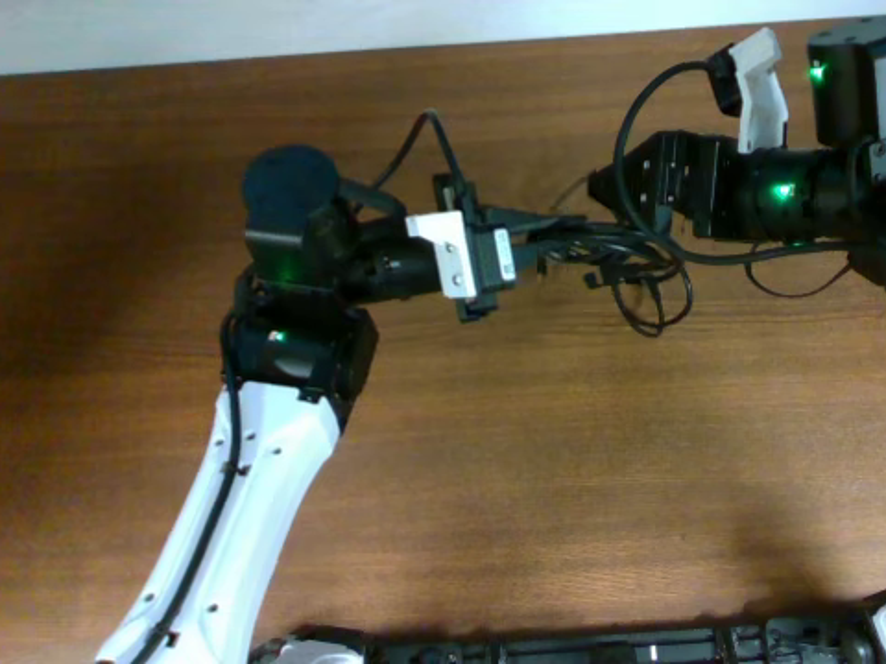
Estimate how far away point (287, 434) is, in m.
0.488
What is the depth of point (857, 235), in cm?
45.3
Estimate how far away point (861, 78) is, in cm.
45.1
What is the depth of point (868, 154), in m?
0.456
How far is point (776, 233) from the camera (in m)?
0.548
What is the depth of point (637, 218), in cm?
54.8
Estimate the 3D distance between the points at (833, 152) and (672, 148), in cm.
9.7
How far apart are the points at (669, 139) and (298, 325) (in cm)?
26.2
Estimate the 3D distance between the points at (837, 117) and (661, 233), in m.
0.125
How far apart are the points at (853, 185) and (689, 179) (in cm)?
17.5
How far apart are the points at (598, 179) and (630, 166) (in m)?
0.031
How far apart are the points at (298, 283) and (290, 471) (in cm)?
11.5
